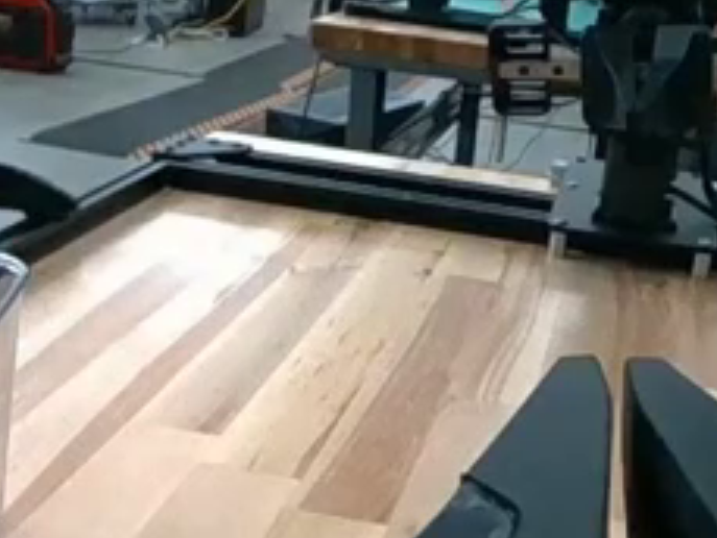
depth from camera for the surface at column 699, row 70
59.3 cm
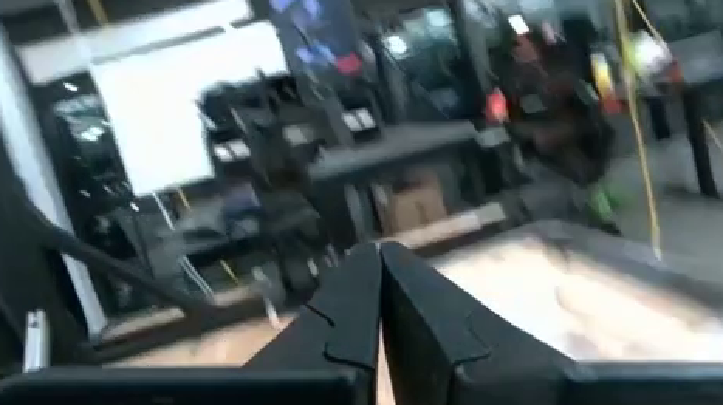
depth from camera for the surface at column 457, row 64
369.6 cm
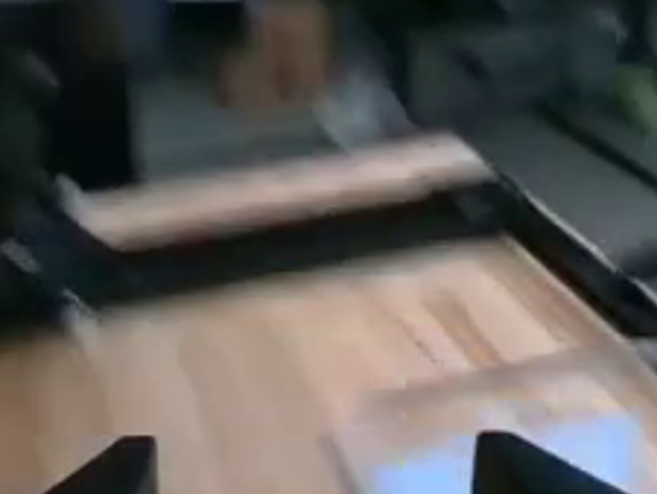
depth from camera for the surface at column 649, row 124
300.1 cm
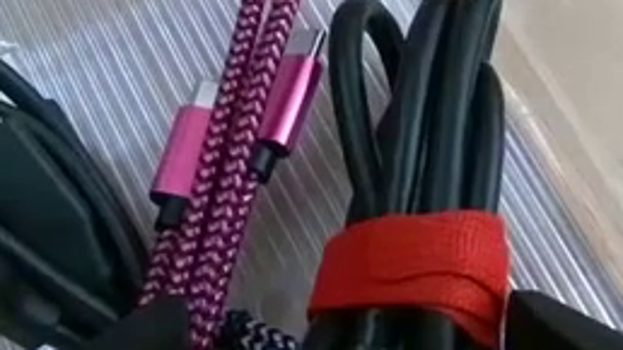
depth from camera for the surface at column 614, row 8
15.3 cm
